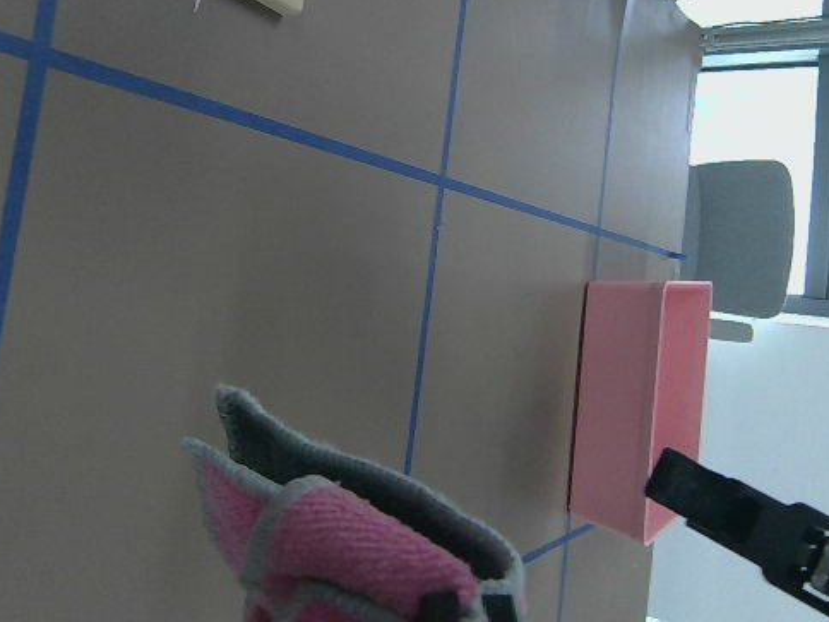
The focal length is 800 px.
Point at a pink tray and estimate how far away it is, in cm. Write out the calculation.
Position in the image: (644, 329)
Endpoints: (628, 535), (649, 282)
Apparent span = sqrt((649 - 628)^2 + (535 - 282)^2) = 254 px
Physical span: about 30.6 cm
Depth = focal length * physical span / apparent span = 800 * 30.6 / 254 = 96.4 cm
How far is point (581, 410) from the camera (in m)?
1.010
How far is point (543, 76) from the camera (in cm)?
89.3
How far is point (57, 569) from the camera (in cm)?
42.5
